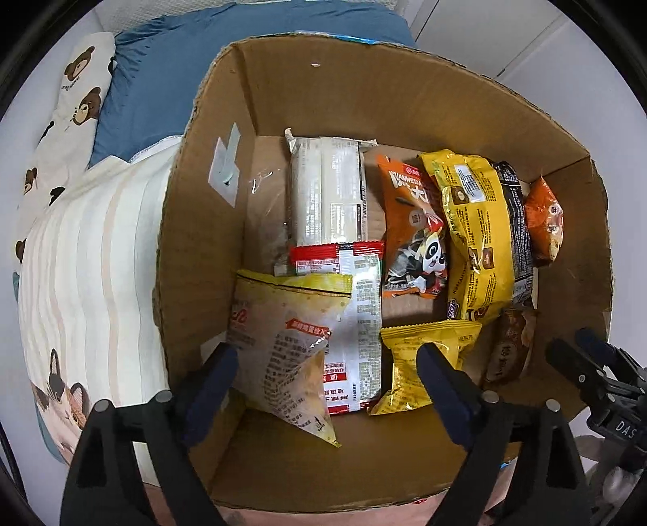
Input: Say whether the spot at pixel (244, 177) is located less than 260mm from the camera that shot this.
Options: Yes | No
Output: Yes
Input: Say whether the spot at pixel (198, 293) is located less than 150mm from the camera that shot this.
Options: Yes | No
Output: Yes
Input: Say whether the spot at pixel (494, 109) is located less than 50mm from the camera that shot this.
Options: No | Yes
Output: No
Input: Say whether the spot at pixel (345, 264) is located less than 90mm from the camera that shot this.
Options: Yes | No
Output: No
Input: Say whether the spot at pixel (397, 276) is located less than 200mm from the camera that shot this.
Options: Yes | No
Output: Yes
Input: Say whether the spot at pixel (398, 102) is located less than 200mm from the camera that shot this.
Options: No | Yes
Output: Yes
